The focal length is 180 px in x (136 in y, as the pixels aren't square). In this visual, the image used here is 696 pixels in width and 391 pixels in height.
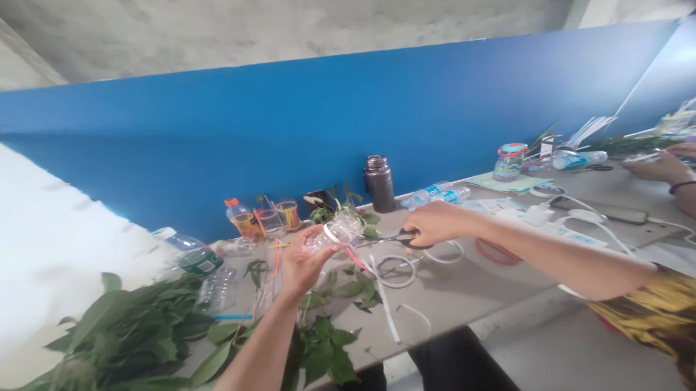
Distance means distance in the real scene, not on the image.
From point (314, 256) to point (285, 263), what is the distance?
0.05m

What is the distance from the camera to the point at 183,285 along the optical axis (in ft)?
1.46

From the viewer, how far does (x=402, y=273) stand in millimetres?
392

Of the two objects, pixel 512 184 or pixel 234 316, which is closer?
pixel 234 316

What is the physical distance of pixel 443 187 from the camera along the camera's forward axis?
0.65m

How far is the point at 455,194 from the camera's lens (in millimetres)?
584

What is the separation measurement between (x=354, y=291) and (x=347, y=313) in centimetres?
4.8

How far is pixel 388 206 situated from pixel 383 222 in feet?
0.25

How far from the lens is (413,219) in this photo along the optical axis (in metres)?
0.29

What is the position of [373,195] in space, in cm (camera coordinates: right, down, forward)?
(8.8, 0.0, 60.9)

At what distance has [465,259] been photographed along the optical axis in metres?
0.40

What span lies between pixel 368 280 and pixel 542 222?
1.496 feet

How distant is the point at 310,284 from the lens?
0.29 meters

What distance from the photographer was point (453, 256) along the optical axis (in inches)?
16.18

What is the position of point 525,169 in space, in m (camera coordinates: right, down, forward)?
(0.764, -0.150, 0.718)

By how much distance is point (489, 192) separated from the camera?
0.64 metres

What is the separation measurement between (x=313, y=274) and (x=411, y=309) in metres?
0.20

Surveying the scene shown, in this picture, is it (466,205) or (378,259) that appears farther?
(466,205)

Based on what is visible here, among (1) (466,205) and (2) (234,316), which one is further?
(1) (466,205)

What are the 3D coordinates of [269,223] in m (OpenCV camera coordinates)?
(-0.264, 0.127, 0.615)

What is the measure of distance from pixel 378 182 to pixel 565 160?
800 millimetres
